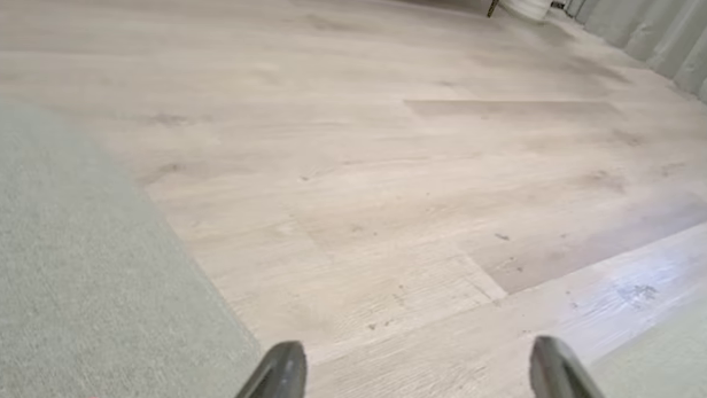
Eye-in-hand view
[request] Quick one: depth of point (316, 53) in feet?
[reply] 5.7
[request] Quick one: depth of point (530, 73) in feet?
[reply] 7.6
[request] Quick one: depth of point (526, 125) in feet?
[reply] 6.1
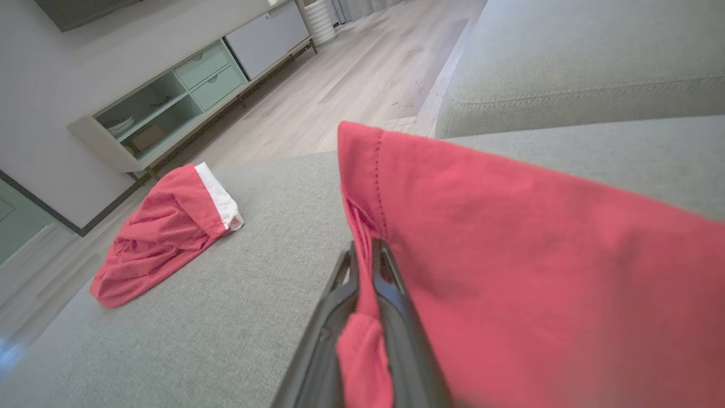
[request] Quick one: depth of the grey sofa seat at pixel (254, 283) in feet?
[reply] 0.7
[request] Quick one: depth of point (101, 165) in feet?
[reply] 5.5
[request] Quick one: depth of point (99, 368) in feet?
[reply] 0.8
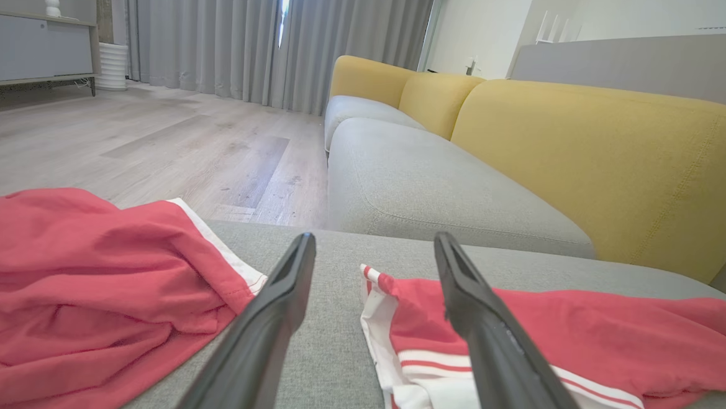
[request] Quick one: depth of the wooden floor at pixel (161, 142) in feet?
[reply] 5.3
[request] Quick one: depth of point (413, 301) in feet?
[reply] 0.6
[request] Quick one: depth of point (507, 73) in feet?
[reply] 5.6
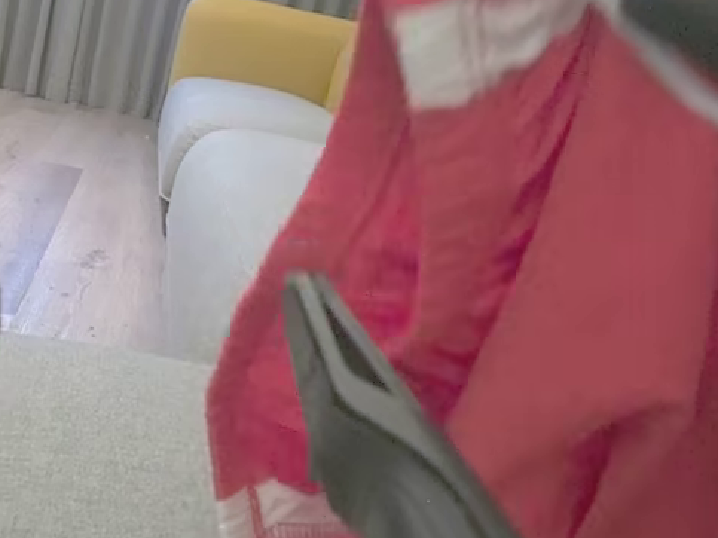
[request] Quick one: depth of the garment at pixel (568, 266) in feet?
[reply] 0.6
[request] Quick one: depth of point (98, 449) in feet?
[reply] 1.1
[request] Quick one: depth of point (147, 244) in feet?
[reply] 5.8
